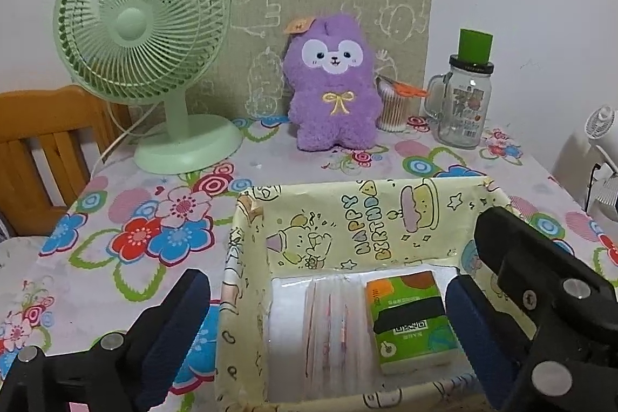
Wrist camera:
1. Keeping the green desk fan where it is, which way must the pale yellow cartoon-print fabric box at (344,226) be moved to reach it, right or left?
Left
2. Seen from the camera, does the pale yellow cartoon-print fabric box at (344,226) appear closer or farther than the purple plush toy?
Closer
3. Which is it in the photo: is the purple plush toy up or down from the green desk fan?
Down
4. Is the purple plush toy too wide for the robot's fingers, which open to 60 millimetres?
Yep
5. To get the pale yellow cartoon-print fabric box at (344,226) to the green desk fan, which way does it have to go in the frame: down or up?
Up
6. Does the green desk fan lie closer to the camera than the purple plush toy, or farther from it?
Closer
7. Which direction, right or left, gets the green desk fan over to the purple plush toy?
Right
